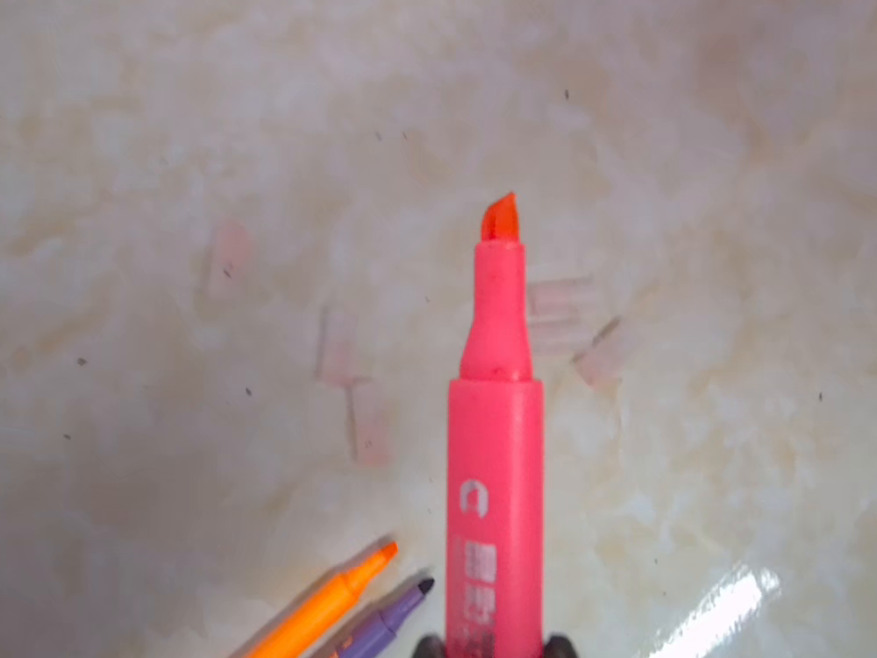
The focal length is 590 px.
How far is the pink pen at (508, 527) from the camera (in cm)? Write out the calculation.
Real size ≈ 1.4 cm
Endpoints: (448, 527), (542, 528)
Size in pixels = √((542 - 448)² + (528 - 527)²) = 94 px
Distance from the camera = focal length · real size / size in pixels = 590 · 1.4 / 94 = 8.8 cm
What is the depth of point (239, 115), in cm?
32.8
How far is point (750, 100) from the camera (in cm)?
36.0
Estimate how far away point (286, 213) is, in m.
0.315
